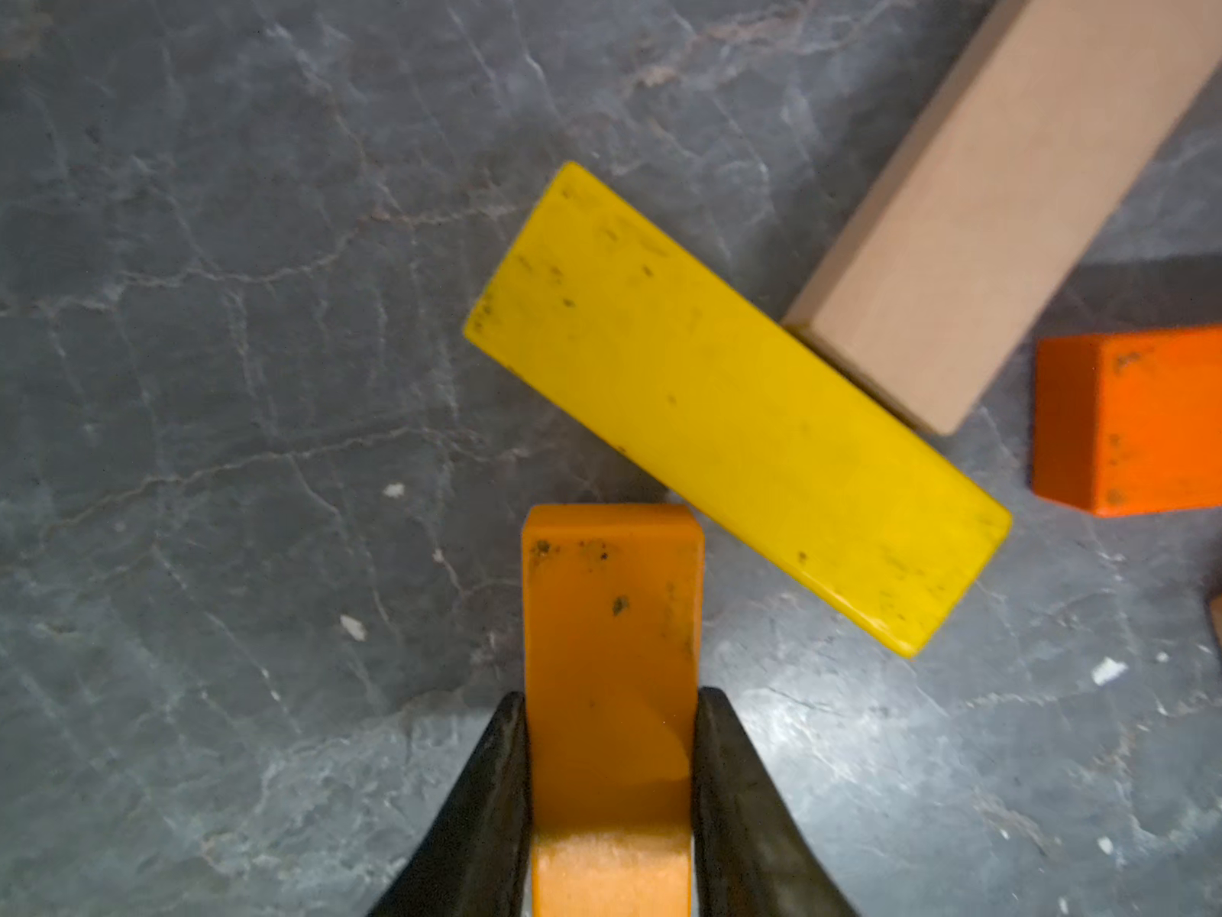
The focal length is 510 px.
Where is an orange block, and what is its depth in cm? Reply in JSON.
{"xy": [1194, 418], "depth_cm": 8.5}
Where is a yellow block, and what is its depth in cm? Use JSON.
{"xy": [603, 313], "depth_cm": 7.8}
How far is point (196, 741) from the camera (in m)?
0.10
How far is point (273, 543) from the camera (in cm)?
9.4
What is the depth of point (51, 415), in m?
0.09
